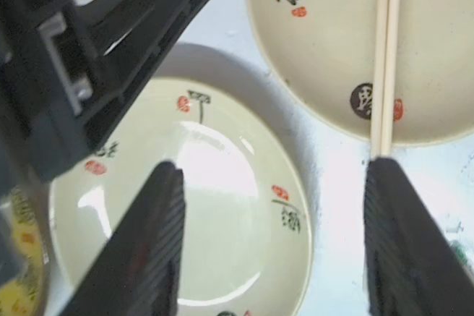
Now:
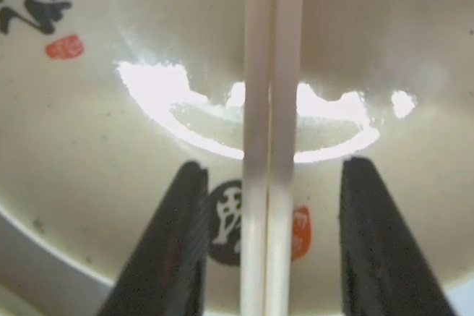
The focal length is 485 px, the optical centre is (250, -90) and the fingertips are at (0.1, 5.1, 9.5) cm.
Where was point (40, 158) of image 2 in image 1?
[288, 57]
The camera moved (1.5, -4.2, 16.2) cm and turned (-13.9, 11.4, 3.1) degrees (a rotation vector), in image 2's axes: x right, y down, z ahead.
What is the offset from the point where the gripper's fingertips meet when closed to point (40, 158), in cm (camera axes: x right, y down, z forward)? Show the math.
Same point in image 1: (288, 57)
Lens distortion: small
Corrected for the turn = (288, 57) rotated by (13.9, -11.4, -3.1) degrees = (196, -65)
Shift in y = -65 - 158 = -223 px
Pixels from centre = -65 - (-90) = 25 px
Depth = (focal length · move down - pixels from centre · move ahead) / shift = (485 · (-4.2) - 25 · 16.2) / (-223) = (-2037 - 405) / (-223) = -2442 / (-223) = 11.0 cm
Right of the camera ≈ -4.8 cm
Down from the camera ≈ 5.2 cm
Offset = (right, down, depth) - fingertips = (-4.8, 5.2, 11.0) - (0.1, 5.1, 9.5) = (-4.9, 0.1, 1.5) cm
Is that point where the fingertips would close? maybe
